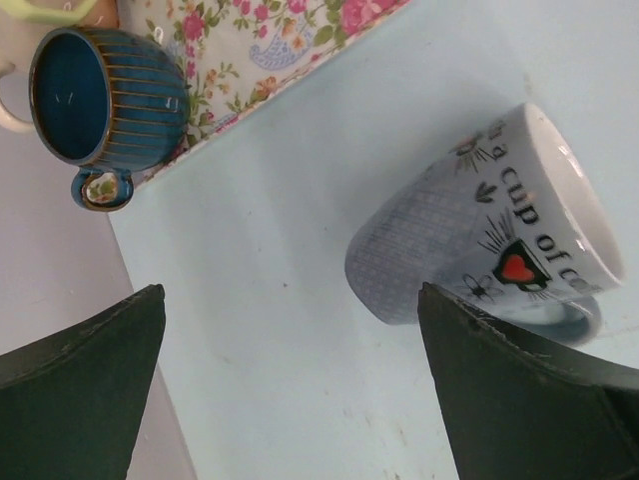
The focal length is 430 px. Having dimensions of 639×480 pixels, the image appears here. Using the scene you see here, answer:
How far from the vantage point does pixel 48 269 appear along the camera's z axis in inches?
13.74

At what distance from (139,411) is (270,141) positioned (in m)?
0.17

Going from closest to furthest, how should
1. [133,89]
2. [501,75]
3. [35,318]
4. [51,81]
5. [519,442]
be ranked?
[519,442], [501,75], [133,89], [51,81], [35,318]

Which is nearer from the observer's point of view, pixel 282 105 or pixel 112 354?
pixel 112 354

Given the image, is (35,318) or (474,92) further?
(35,318)

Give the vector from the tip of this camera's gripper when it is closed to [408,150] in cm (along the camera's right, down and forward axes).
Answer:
(5.3, -6.3, 6.4)

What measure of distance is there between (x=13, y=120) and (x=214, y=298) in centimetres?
16.4

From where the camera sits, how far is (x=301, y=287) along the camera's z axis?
25.6 cm

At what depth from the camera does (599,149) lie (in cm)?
17.6

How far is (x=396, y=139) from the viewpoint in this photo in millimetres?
215

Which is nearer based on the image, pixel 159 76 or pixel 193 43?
pixel 159 76

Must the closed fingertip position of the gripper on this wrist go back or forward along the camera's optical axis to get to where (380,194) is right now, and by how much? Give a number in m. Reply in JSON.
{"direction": "forward", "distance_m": 0.074}

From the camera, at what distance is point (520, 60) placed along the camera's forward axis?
0.605 ft

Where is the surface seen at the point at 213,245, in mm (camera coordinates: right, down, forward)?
(-71, 4, 284)

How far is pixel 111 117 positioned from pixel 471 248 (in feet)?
0.61

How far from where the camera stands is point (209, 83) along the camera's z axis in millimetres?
261

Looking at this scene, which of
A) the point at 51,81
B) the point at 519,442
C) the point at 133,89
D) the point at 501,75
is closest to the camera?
the point at 519,442

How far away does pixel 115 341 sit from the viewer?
10.5cm

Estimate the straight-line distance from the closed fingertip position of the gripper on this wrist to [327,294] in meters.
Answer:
0.10

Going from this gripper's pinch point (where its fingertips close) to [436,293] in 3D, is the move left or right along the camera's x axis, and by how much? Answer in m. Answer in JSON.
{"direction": "right", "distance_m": 0.046}

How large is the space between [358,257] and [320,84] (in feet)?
0.34

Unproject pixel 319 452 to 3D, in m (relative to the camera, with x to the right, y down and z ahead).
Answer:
(0.000, 0.132, 0.268)

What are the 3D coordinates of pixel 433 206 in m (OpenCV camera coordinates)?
(0.040, -0.012, 0.152)

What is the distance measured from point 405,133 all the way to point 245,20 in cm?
11.5

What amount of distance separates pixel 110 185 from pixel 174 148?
0.08 m

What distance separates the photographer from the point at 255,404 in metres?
0.29

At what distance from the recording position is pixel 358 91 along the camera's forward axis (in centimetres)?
22.0
